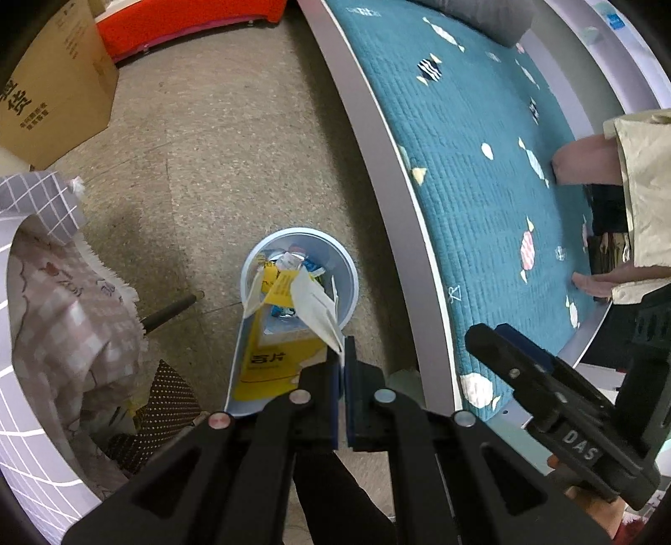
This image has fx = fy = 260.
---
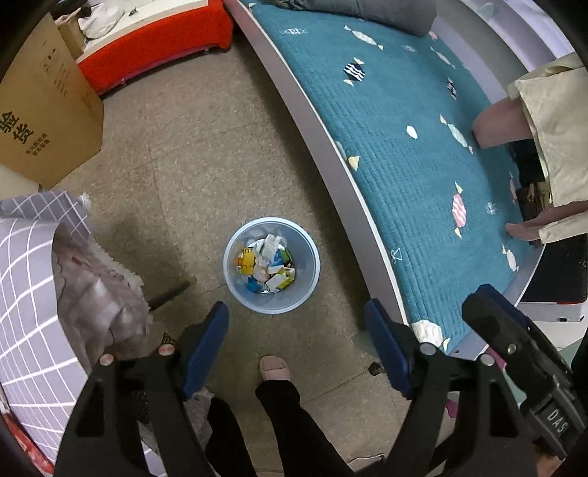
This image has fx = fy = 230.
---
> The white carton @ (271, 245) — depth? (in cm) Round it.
It's 76 centimeters away.
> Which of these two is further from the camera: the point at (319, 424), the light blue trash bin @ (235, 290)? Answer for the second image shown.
Farther: the point at (319, 424)
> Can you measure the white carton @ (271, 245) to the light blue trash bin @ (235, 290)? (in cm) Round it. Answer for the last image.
Close to 25 centimeters.
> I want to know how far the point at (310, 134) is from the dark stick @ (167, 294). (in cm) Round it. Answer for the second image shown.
The distance is about 58 centimeters.
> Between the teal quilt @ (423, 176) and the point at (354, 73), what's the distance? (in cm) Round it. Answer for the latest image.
36 centimeters
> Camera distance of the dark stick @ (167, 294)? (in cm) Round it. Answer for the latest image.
I'd estimate 53 centimeters.
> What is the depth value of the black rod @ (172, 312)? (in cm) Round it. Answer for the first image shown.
48 centimeters, roughly.
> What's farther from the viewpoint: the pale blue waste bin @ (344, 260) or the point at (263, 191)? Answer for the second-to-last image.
It's the point at (263, 191).
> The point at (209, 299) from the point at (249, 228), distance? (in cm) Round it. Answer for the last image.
approx 36 centimeters
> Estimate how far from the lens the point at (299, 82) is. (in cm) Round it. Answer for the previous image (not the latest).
77 centimeters from the camera.
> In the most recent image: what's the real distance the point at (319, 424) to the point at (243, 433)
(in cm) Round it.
Close to 35 centimeters.
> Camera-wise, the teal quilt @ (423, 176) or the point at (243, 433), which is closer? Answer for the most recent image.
That would be the teal quilt @ (423, 176).
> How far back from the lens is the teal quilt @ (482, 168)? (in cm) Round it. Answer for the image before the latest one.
It's about 46 centimeters away.
